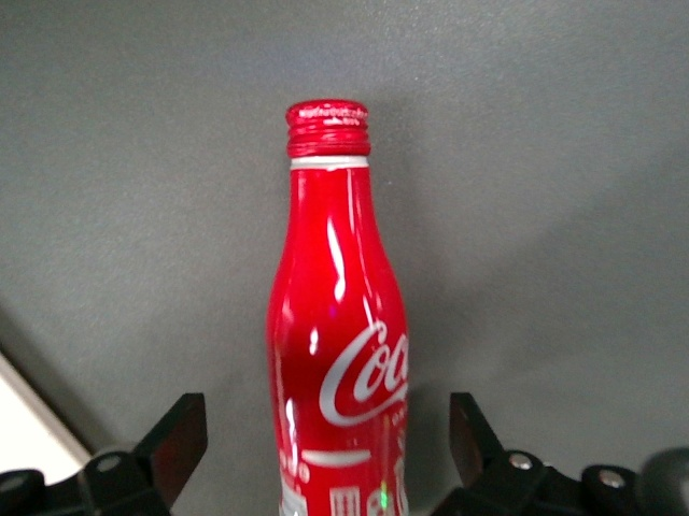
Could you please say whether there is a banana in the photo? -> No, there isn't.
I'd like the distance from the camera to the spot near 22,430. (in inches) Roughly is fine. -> It's 8 inches away.
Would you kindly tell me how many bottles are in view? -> There is one bottle in view.
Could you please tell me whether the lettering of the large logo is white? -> Yes, it's white.
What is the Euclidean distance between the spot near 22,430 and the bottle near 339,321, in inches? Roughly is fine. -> About 7 inches apart.
